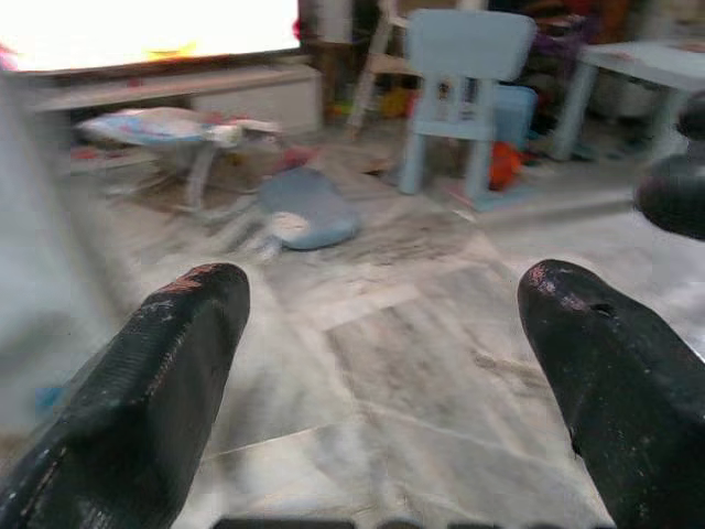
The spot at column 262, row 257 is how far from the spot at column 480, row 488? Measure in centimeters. About 87.2 cm.
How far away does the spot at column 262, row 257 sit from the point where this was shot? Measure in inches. Close to 54.6 in.
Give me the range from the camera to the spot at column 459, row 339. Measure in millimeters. Maybe 1150 mm.
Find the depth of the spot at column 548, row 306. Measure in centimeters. Somewhere near 8.6 cm.
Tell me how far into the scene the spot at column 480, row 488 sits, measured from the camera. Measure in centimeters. I'd say 86.0 cm.
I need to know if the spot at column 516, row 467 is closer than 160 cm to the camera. Yes
